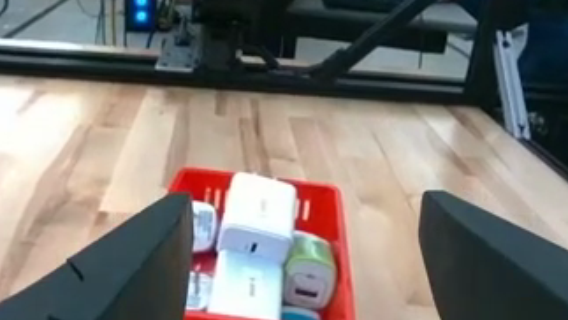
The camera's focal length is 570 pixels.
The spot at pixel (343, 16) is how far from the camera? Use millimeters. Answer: 985 mm
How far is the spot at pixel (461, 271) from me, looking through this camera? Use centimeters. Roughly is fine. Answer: 9 cm
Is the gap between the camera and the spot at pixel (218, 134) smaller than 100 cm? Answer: yes
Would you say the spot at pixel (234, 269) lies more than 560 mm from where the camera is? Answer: no
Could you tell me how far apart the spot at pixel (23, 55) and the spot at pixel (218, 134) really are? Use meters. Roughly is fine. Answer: 0.33 m
